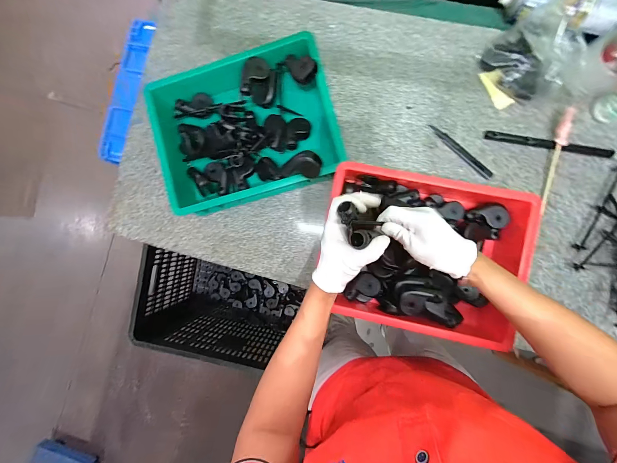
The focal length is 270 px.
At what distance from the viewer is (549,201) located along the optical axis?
1.680 ft

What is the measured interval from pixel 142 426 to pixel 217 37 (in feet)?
5.64

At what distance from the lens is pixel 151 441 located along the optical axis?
1.37 metres

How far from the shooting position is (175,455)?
53.46 inches

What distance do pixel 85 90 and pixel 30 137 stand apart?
13.51 inches

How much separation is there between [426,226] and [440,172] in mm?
247

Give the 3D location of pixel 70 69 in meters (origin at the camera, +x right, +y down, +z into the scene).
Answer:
(-1.165, -0.793, 1.328)

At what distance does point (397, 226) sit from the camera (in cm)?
35.6

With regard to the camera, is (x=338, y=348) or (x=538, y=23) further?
(x=338, y=348)

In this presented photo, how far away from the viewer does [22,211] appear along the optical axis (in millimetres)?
1345

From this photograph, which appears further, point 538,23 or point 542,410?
point 542,410

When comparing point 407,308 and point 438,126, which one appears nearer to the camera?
point 407,308

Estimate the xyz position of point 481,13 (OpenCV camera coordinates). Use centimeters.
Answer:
(34.4, -43.4, 54.1)

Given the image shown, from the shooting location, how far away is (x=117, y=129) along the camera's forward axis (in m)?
0.82

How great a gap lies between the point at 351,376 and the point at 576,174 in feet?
1.86

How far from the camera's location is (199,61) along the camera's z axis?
577mm

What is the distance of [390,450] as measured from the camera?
23.4cm

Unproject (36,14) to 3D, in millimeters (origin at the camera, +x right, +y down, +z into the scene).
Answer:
(-1372, -1092, 1368)

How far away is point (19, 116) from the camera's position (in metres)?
1.29

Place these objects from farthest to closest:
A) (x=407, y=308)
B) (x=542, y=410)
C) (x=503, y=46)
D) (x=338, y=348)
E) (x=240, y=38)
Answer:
1. (x=542, y=410)
2. (x=338, y=348)
3. (x=240, y=38)
4. (x=503, y=46)
5. (x=407, y=308)

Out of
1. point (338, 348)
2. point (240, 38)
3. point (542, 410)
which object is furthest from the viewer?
point (542, 410)

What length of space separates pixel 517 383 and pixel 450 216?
1032mm

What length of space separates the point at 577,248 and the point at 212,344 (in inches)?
35.73
